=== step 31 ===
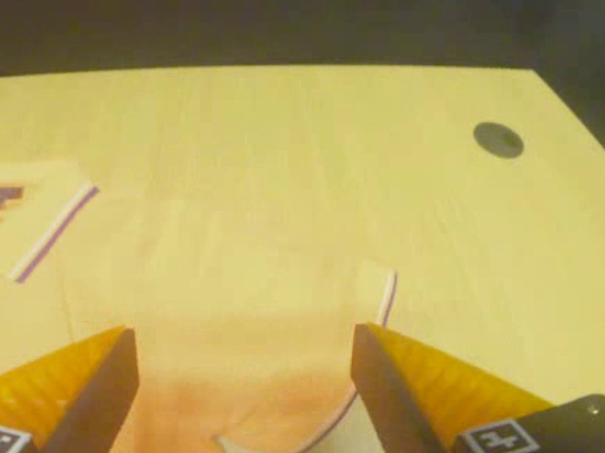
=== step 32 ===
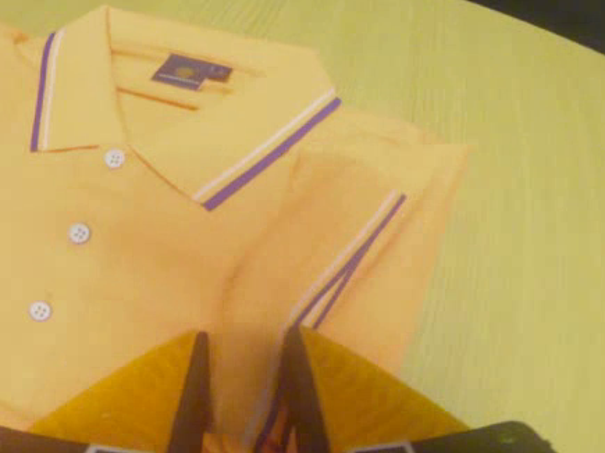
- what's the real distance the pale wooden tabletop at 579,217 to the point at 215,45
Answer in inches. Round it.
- 10 in
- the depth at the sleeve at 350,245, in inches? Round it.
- 7 in
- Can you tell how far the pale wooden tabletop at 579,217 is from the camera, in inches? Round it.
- 9 in
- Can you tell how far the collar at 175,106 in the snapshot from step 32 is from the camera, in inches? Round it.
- 8 in
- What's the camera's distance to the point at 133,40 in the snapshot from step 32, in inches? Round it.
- 9 in
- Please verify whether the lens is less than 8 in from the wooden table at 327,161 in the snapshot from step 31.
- no
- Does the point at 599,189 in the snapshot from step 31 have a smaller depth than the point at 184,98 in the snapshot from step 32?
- no
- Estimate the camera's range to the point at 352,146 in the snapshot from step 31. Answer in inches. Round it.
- 15 in
